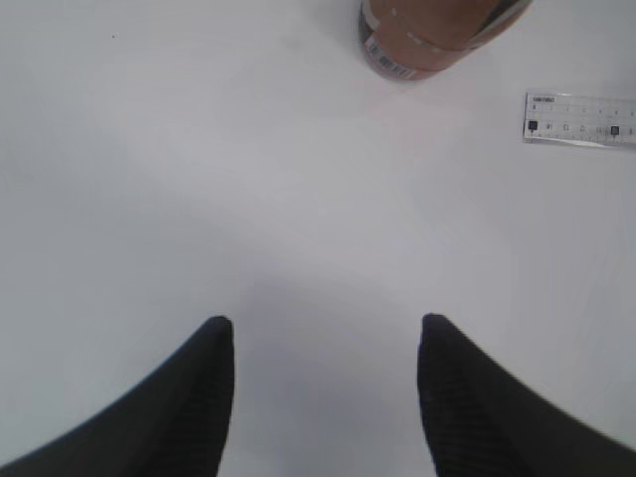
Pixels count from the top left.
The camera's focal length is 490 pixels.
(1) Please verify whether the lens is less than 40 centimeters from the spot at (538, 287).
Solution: Yep.
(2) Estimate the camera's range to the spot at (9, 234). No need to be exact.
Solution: ~23 centimeters.
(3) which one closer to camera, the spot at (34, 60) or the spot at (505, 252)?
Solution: The spot at (34, 60).
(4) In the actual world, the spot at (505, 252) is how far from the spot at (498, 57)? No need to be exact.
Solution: ~11 centimeters.
